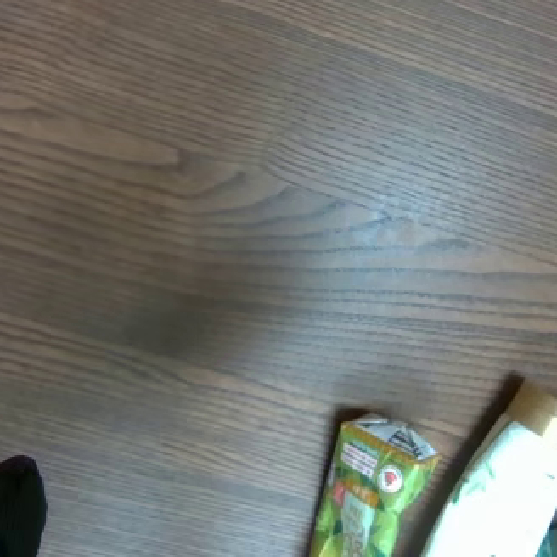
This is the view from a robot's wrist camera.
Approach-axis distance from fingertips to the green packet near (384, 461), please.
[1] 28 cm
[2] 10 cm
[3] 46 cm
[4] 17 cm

4

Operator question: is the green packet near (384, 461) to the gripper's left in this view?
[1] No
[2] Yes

1

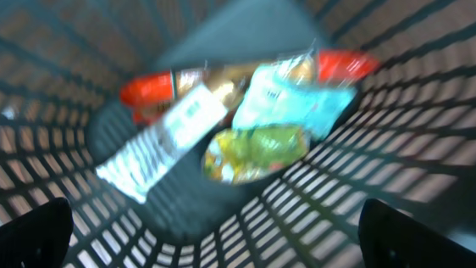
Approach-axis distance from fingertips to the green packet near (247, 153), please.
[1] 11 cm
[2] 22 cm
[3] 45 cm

2

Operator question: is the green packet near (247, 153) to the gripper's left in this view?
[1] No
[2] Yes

1

